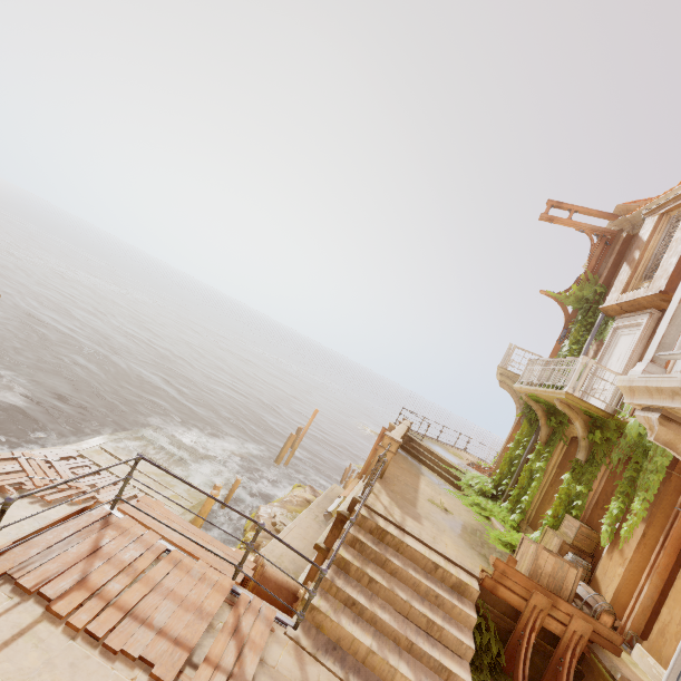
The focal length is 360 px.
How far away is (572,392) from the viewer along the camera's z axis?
385 inches

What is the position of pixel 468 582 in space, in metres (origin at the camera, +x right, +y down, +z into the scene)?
(2.42, 4.58, 6.80)

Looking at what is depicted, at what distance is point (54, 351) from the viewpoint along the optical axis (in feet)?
97.4

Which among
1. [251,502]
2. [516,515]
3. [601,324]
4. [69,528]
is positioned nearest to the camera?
[69,528]

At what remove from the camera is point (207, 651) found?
14.2 feet

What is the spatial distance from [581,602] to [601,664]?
211 cm

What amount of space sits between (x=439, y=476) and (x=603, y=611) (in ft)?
25.2

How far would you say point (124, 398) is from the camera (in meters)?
27.8

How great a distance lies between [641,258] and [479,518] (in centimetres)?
1042

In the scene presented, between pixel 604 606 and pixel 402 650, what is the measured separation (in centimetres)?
464

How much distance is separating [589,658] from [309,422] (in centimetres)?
2324

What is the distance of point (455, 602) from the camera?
637 centimetres

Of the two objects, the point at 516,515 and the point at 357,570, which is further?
the point at 516,515

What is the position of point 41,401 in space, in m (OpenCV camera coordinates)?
(-17.87, 3.68, 21.40)

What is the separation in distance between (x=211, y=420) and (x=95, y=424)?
1105cm

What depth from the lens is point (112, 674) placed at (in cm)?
361

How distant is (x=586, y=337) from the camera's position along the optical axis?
13.7 m

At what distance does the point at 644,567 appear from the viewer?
7.47 meters

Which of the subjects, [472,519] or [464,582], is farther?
[472,519]

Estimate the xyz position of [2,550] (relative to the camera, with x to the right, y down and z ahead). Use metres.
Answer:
(-3.72, 2.31, 3.96)

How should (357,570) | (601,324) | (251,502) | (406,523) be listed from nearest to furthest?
(357,570) → (406,523) → (601,324) → (251,502)

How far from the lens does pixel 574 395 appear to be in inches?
384

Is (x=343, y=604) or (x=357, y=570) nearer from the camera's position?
(x=343, y=604)
